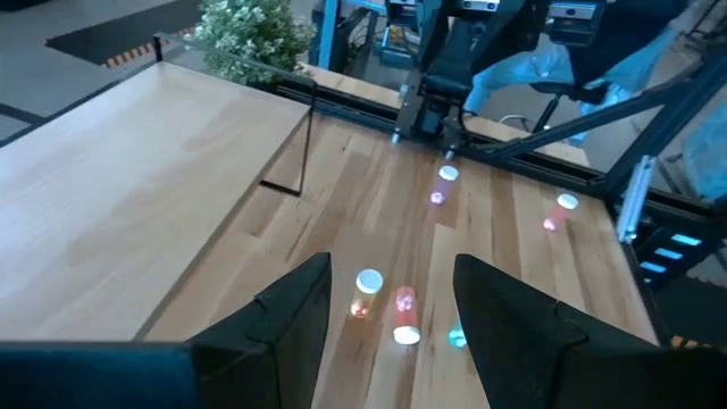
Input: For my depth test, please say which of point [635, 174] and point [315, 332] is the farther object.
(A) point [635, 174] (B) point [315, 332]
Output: A
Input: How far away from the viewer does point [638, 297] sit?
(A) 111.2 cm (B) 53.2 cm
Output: B
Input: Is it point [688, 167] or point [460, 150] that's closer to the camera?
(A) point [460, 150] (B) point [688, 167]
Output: A
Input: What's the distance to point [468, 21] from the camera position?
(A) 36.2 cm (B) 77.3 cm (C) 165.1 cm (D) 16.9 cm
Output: A
